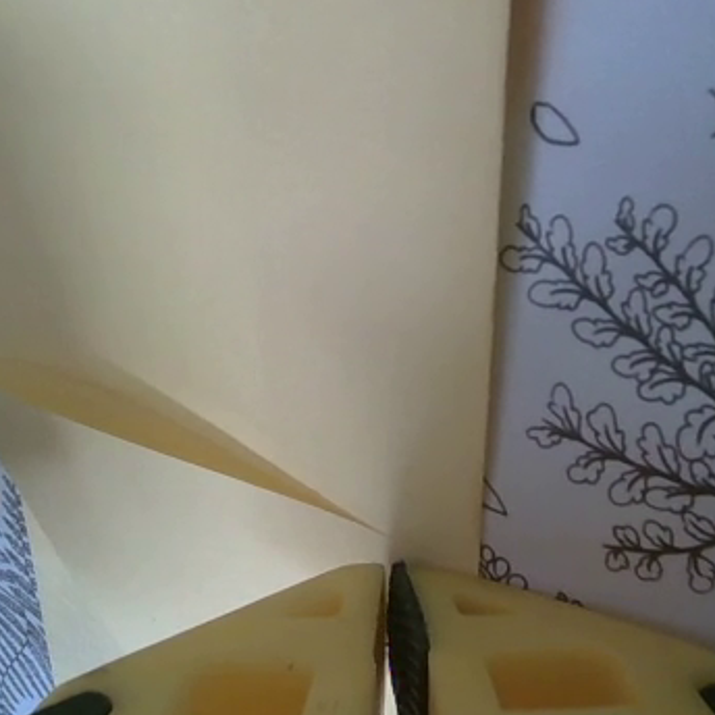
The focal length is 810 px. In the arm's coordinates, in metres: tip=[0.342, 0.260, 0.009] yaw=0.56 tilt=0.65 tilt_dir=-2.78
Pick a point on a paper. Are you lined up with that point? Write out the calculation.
Paper: pixel (225, 9)
Going straight down, the gripper lands at: (405, 597)
Error right in the picture ≈ -0.020 m
Error up in the picture ≈ 0.064 m
Picture right, in the arm's axes = (cos(yaw), sin(yaw)) = (cos(0.56), sin(0.56)) = (0.847, 0.531)
Picture up, in the arm's axes = (-sin(yaw), cos(yaw)) = (-0.531, 0.847)
Move = error right * picture right + error up * picture up = -0.020 * (0.847, 0.531) + 0.064 * (-0.531, 0.847) = (-0.051, 0.044) m
Target = tip + move = (0.342, 0.260) + (-0.051, 0.044) = (0.291, 0.304) m
Length of the move = sqrt((-0.051)^2 + 0.044^2) = 0.067 m
Lined up (within 0.02 m)? 0.067 >= 0.02, so no
